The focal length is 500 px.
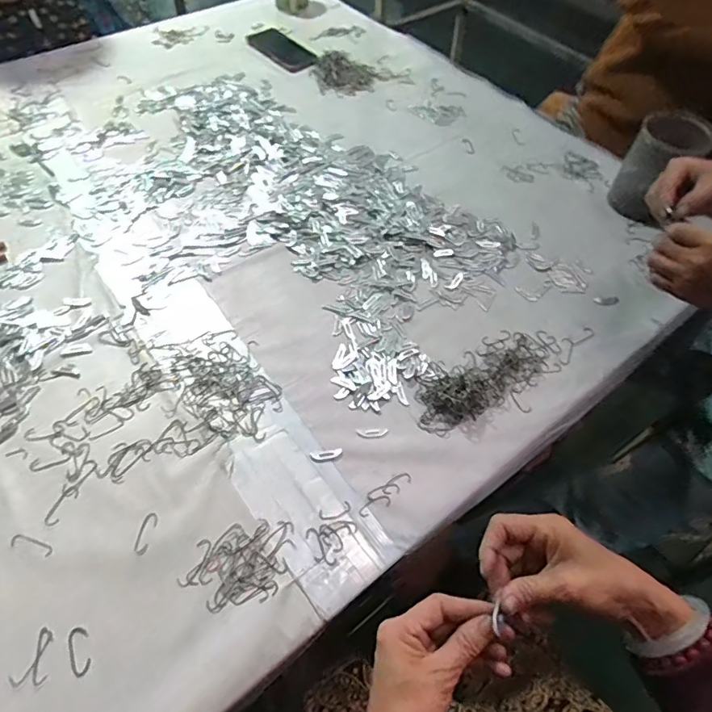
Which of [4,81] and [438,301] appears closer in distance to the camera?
[438,301]

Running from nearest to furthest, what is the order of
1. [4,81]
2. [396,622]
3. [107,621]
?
[396,622] → [107,621] → [4,81]

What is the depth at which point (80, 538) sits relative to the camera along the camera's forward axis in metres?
0.517

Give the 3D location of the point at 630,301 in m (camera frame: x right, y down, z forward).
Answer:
(0.411, -0.082, 0.744)

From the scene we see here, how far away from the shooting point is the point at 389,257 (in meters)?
0.751

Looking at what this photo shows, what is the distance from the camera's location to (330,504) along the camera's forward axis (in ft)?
1.774

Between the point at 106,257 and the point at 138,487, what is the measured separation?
0.376 meters

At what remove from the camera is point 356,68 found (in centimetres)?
104.0

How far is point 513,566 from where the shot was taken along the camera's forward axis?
38.9 centimetres

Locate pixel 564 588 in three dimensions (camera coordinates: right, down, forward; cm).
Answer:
(14.9, 16.5, 35.3)

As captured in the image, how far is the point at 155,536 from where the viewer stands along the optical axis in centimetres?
51.8

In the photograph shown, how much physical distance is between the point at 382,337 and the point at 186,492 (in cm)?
31.1

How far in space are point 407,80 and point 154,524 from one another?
0.983m

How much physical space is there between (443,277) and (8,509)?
0.611m

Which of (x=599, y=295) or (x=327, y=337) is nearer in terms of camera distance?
(x=327, y=337)

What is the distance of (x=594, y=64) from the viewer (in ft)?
3.584

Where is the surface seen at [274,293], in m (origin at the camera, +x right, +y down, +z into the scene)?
(-0.116, -0.090, 0.710)

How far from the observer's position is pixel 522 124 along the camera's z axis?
0.960 meters

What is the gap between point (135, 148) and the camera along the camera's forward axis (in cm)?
89.1

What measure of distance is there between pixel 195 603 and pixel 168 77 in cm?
103.2

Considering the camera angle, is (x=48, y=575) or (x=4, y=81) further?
(x=4, y=81)

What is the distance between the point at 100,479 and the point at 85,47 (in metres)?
1.056

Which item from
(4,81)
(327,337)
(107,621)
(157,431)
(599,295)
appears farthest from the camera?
(4,81)
